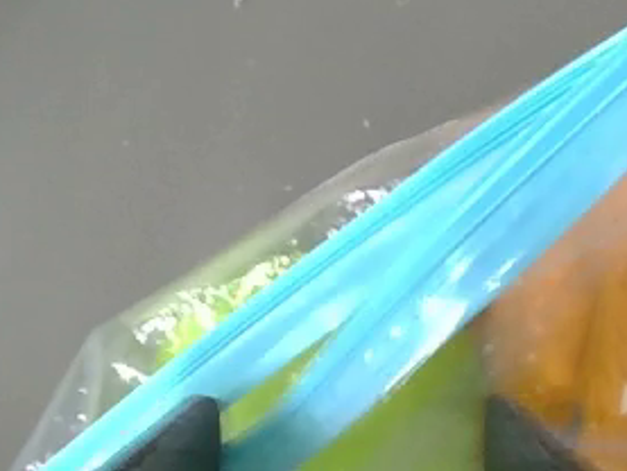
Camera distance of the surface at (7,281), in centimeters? 35.8 centimeters
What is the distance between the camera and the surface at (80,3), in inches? 14.8 inches
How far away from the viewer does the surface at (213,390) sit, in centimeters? 14.6 centimeters
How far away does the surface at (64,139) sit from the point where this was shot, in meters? 0.362 meters
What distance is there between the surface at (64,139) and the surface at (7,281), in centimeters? 6.1 centimeters
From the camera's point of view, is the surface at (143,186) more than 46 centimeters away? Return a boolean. false
